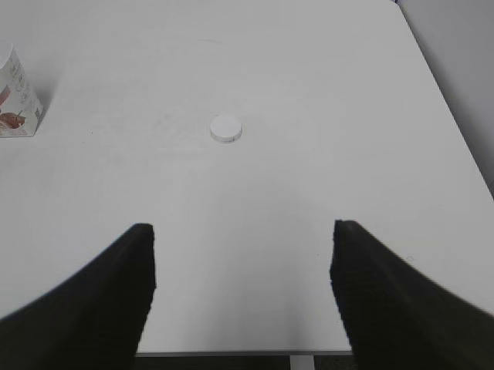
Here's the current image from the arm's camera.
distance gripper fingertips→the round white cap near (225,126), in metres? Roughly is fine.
0.36 metres

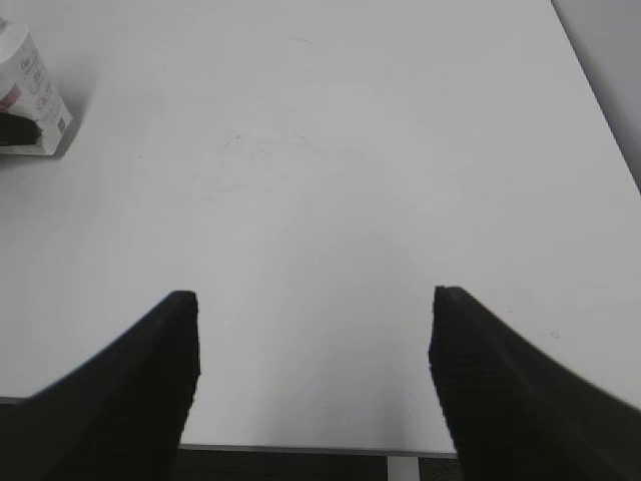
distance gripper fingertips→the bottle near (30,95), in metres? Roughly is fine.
0.38 metres

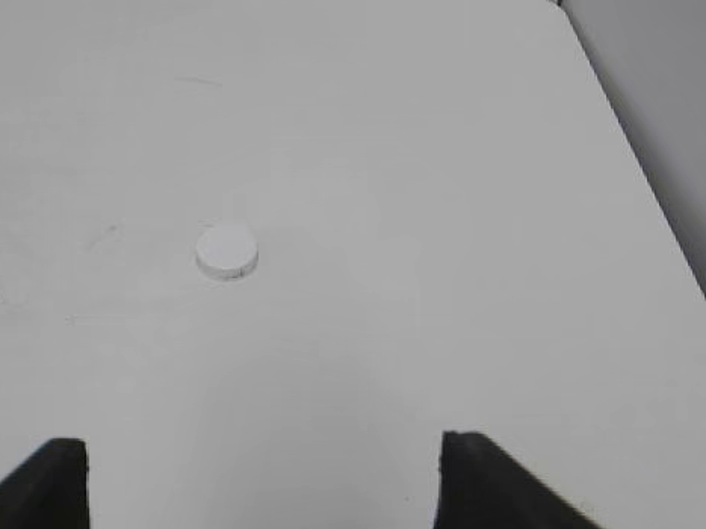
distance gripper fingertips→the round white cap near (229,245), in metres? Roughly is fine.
0.36 metres

